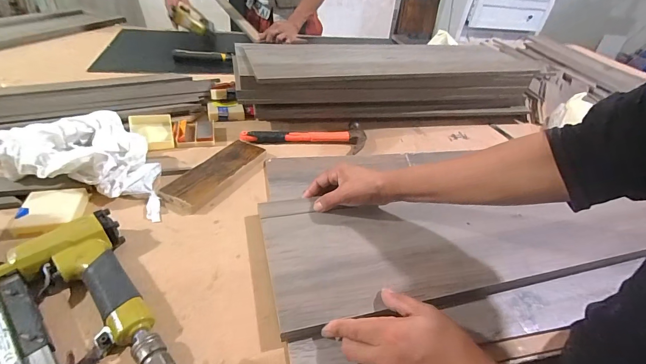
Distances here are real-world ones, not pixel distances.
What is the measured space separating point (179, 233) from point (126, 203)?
0.346ft

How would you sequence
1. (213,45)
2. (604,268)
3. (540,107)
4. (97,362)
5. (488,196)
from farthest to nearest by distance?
(213,45)
(540,107)
(604,268)
(488,196)
(97,362)

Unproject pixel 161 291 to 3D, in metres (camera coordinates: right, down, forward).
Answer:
(-0.183, 0.124, 0.358)

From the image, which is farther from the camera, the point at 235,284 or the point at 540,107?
the point at 540,107

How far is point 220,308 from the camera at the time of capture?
0.348 meters

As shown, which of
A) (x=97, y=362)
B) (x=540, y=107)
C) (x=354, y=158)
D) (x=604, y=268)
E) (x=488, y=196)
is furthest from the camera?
(x=540, y=107)

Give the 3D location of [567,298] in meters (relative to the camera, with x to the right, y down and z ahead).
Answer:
(0.306, 0.146, 0.395)

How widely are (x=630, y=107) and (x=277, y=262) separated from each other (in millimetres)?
378

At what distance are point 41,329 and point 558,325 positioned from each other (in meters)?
0.538

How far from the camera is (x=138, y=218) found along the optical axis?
44.0 centimetres

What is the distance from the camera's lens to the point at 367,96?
2.188ft

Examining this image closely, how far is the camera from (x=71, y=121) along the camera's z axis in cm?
45.2

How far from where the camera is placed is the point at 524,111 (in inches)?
30.77

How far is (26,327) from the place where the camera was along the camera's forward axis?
29.0 cm

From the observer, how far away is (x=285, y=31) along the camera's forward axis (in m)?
1.074

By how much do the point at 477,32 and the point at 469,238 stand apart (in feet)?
8.322

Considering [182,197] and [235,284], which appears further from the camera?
[182,197]

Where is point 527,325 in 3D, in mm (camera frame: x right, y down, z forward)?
(234, 165, 363)

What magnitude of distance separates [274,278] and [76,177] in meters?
0.326

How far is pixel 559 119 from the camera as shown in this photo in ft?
2.461

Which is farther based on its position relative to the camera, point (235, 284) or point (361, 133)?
point (361, 133)

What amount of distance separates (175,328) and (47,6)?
2.587 m

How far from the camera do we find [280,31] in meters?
1.060
